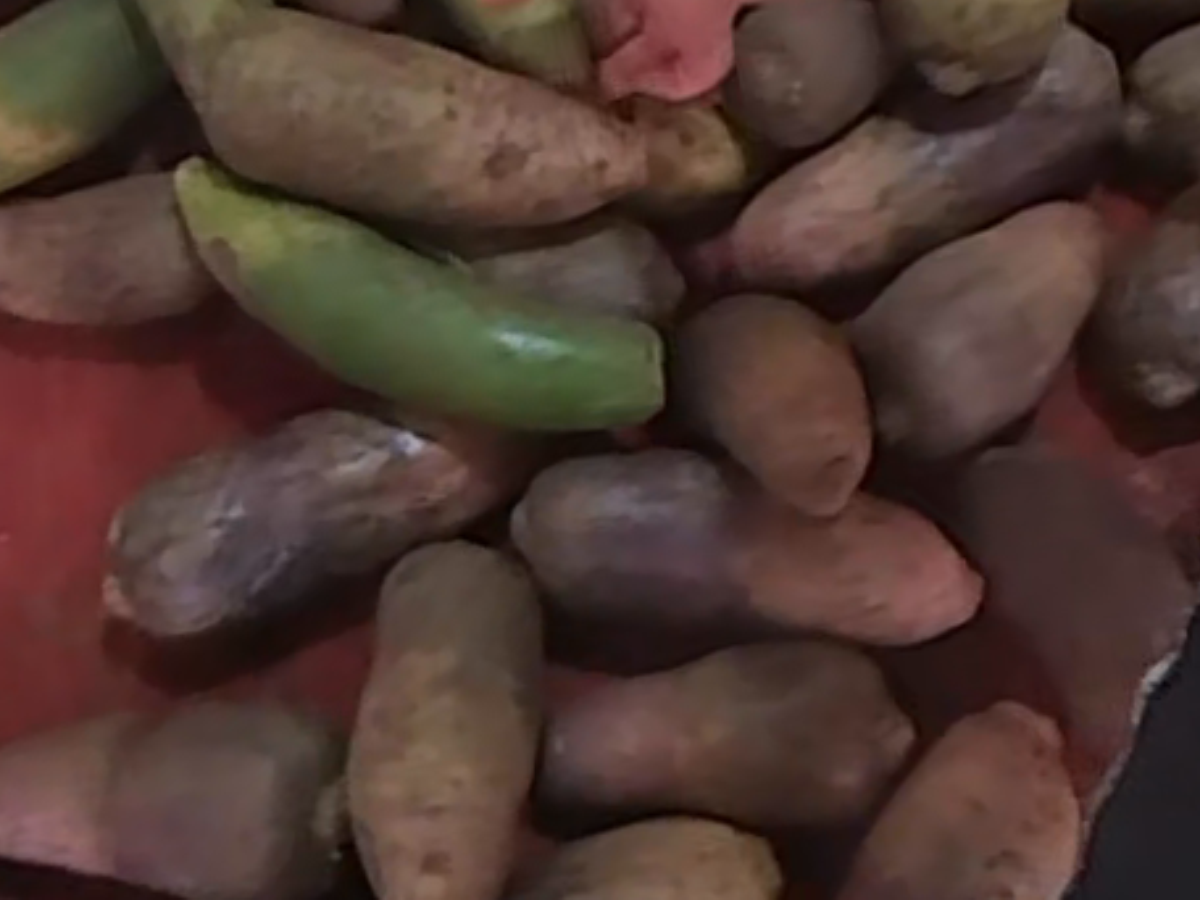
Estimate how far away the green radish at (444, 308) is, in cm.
59.8
